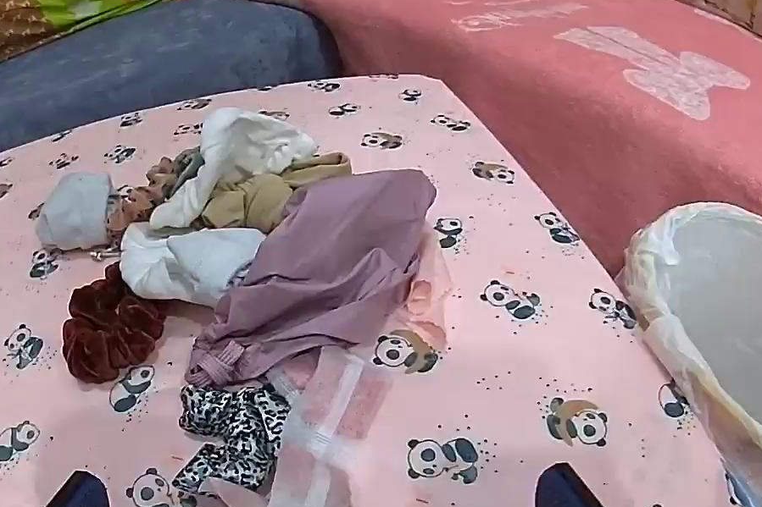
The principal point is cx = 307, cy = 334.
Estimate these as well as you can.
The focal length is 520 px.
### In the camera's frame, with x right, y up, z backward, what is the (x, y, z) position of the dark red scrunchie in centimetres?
-12.1, -0.5, -28.1

